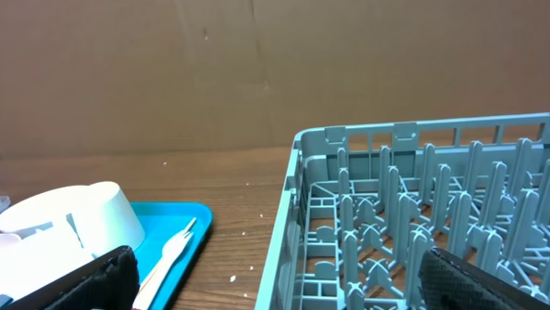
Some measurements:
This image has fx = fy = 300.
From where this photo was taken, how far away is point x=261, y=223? roughly 16.5 inches
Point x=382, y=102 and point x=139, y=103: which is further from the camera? point x=139, y=103
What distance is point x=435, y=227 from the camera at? roughly 13.9 inches
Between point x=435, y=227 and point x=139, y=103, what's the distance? roughly 24.5 inches
